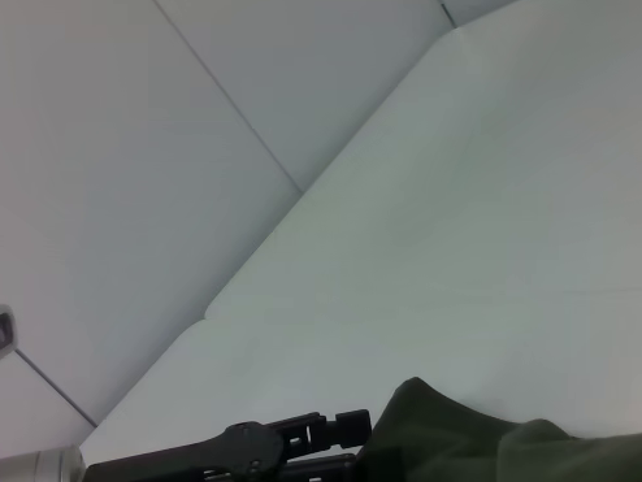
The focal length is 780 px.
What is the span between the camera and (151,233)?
90.0cm

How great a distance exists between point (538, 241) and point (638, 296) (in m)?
0.122

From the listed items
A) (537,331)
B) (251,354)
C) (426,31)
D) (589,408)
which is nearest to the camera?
(589,408)

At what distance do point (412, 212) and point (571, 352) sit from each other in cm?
31.9

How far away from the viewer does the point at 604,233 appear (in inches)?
20.68

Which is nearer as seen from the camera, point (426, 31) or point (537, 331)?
point (537, 331)

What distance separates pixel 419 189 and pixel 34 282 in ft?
1.333

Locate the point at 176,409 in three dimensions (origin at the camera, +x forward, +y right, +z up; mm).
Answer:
(731, -135, -157)

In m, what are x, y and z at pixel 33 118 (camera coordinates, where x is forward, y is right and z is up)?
(0.826, -0.298, 0.127)

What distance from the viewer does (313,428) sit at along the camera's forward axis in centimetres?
42.7

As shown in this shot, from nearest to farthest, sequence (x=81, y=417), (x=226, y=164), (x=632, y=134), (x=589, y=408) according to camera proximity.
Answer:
1. (x=589, y=408)
2. (x=632, y=134)
3. (x=81, y=417)
4. (x=226, y=164)

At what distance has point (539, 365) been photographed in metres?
0.459

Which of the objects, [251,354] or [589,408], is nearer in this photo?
[589,408]

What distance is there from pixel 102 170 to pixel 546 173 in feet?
1.576

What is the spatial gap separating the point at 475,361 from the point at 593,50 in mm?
426

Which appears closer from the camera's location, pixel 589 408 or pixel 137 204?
pixel 589 408

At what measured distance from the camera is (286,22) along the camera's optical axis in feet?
3.364

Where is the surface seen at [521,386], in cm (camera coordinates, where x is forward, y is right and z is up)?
(45.4, 11.6, -8.4)

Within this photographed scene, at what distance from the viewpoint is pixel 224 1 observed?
38.23 inches

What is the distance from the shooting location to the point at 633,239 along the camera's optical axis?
19.64 inches

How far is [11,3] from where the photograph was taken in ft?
2.678

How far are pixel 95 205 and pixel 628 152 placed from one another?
1.793 ft

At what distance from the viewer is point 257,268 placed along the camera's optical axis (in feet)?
2.945
